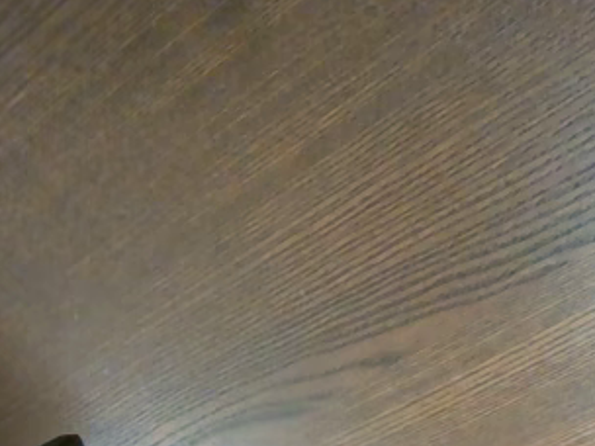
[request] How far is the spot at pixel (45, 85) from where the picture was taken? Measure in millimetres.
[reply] About 257 mm
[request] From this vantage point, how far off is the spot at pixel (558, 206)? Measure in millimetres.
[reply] About 224 mm
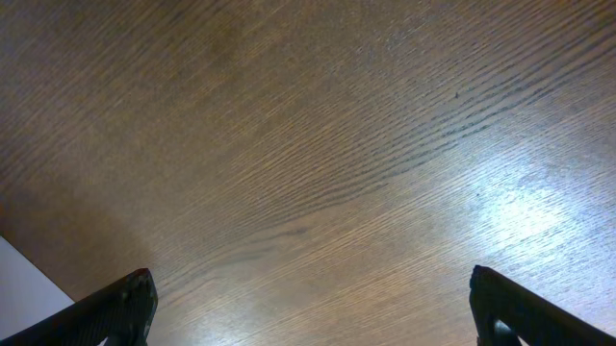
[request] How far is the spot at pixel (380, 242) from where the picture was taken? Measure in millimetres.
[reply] About 263 mm
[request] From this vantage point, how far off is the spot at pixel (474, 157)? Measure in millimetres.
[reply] About 231 mm
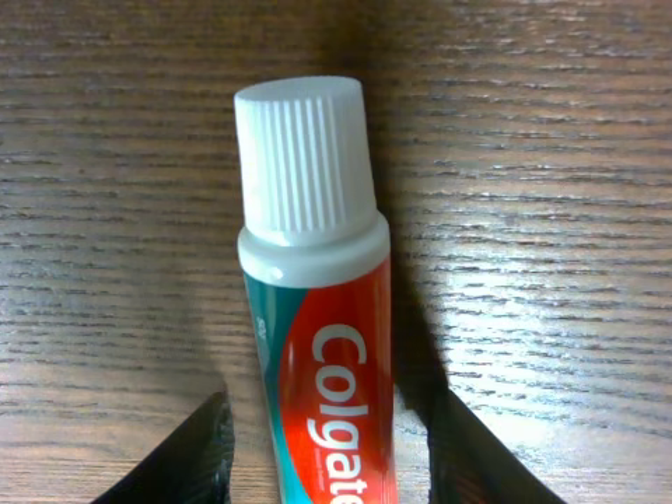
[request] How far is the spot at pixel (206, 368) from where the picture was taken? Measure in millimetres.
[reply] About 94 mm
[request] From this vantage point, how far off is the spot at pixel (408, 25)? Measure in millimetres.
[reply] About 66 mm
